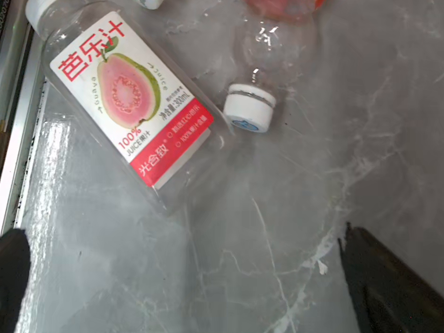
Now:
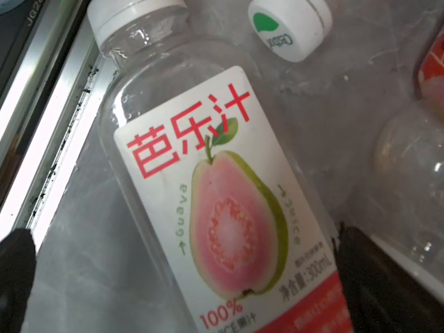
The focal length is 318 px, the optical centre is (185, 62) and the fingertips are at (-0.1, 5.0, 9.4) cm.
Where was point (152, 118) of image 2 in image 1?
[69, 50]
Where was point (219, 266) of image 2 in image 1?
[122, 112]
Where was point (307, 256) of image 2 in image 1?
[173, 94]
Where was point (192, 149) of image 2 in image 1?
[94, 58]
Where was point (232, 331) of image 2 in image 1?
[138, 144]
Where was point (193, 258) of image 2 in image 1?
[107, 113]
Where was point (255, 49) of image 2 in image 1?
[137, 10]
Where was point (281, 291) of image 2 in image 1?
[161, 115]
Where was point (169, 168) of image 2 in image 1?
[83, 71]
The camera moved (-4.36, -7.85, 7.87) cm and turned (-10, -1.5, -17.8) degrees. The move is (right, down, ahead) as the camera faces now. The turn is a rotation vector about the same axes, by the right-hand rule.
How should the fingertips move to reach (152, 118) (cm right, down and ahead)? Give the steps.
Match in image 1: (69, 50)
Lens distortion: small
With the camera's turn undone = (69, 50) rotated by (10, 1.5, 17.8) degrees = (93, -40)
Shift in y = -40 - 118 = -158 px
Pixels from centre = -40 - 62 = -102 px
Depth = (focal length * move down - pixels from centre * move ahead) / shift = (318 * (-7.85) - (-102) * 7.87) / (-158) = (-2496.3 - (-802.74)) / (-158) = -1693.56 / (-158) = 10.7 cm
Right of the camera = (x - centre x) * depth / focal length = (152 - 185) * 10.7 / 318 = -1.1 cm
Down from the camera = (y - centre y) * depth / focal length = (118 - 62) * 10.7 / 318 = 1.9 cm
Offset = (right, down, depth) - fingertips = (-1.1, 1.9, 10.7) - (-0.1, 5.0, 9.4) = (-1.0, -3.1, 1.3) cm
Between the fingers? no
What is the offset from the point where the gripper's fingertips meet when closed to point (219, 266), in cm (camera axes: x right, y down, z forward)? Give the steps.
Match in image 1: (122, 112)
Lens distortion: small
With the camera's turn undone = (122, 112) rotated by (10, 1.5, 17.8) degrees = (127, 37)
Shift in y = 37 - 266 = -229 px
Pixels from centre = 37 - 62 = -25 px
Depth = (focal length * move down - pixels from centre * move ahead) / shift = (318 * (-7.85) - (-25) * 7.87) / (-229) = (-2496.3 - (-196.75)) / (-229) = -2299.55 / (-229) = 10.0 cm
Right of the camera ~ 1.1 cm
Down from the camera ~ 6.0 cm
Offset = (right, down, depth) - fingertips = (1.1, 6.0, 10.0) - (-0.1, 5.0, 9.4) = (1.2, 1.0, 0.6) cm
Between the fingers? maybe
